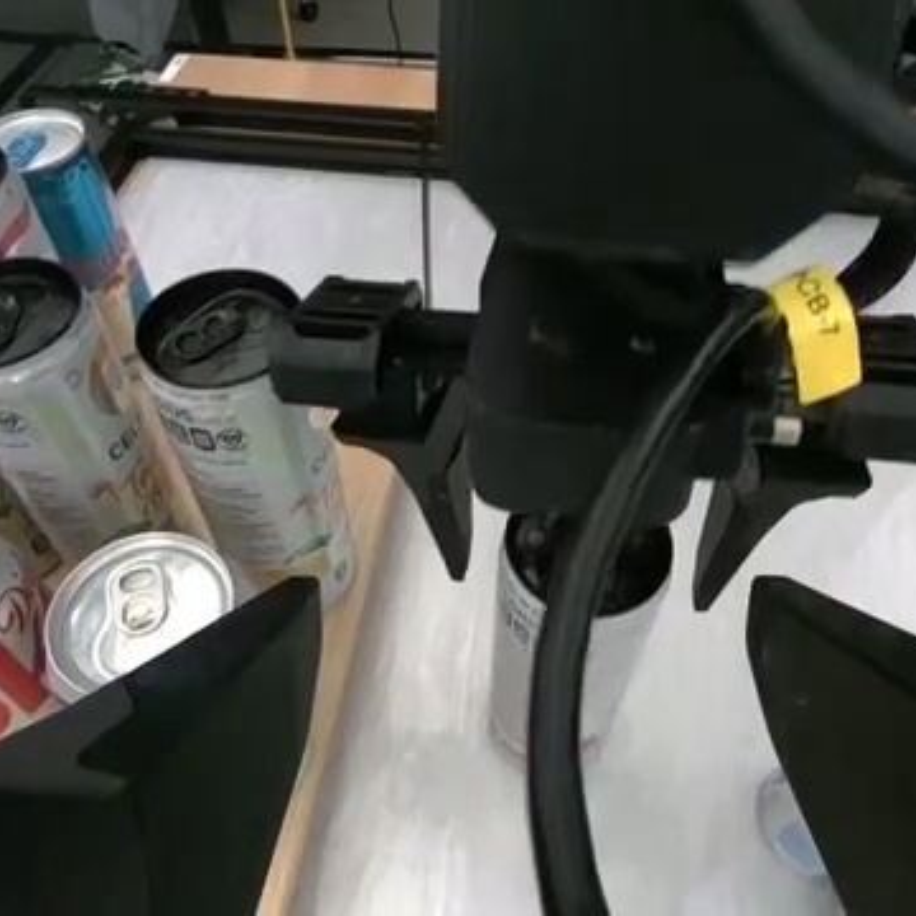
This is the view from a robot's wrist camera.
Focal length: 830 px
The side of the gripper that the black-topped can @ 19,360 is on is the left.
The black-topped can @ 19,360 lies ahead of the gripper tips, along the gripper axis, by 16 cm.
